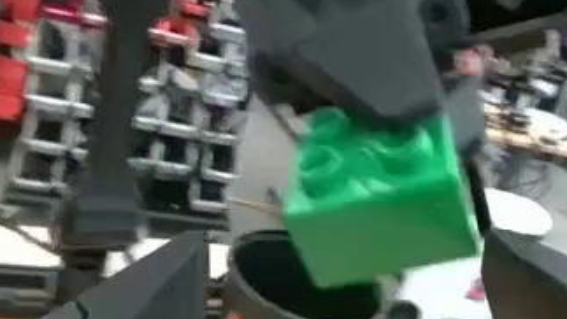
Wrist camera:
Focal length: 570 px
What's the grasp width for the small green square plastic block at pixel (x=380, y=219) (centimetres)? approximately 3.2 cm
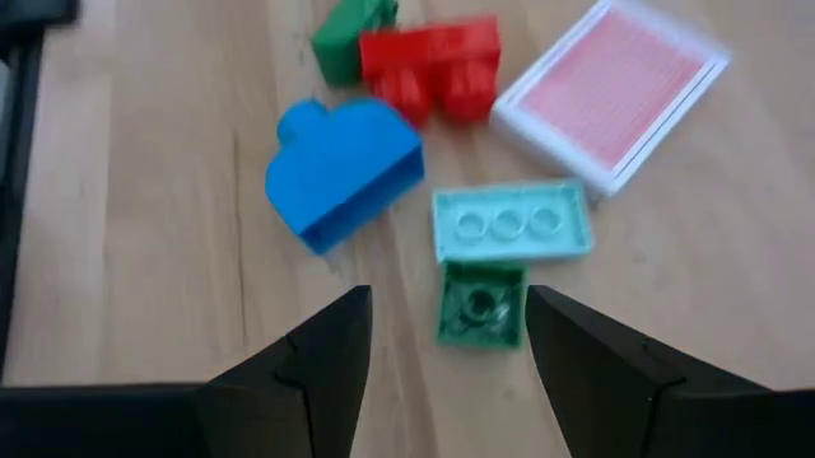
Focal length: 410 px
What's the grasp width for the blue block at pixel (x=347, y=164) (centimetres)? approximately 6.3 cm
